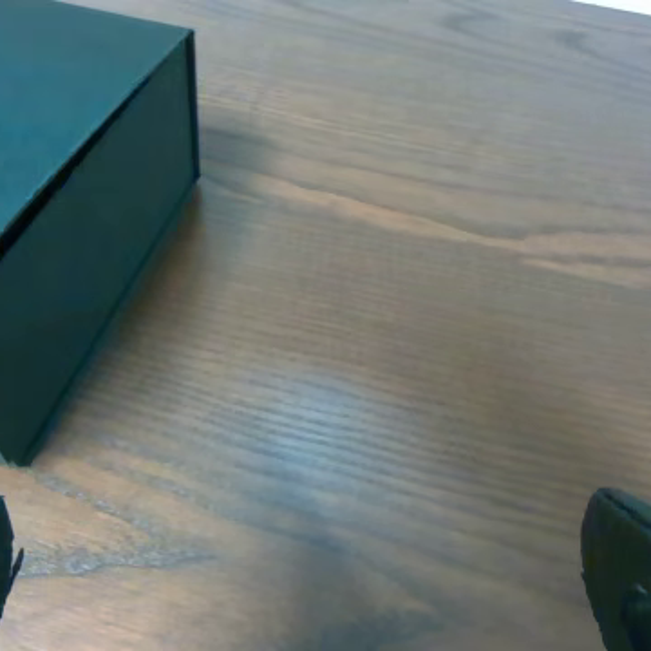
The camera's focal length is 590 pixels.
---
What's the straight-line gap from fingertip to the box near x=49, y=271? about 0.138 meters
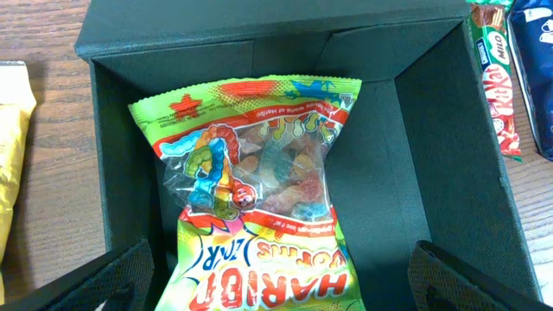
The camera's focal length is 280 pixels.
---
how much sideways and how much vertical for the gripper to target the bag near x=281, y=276 0.002 meters to the right, then 0.062 meters down
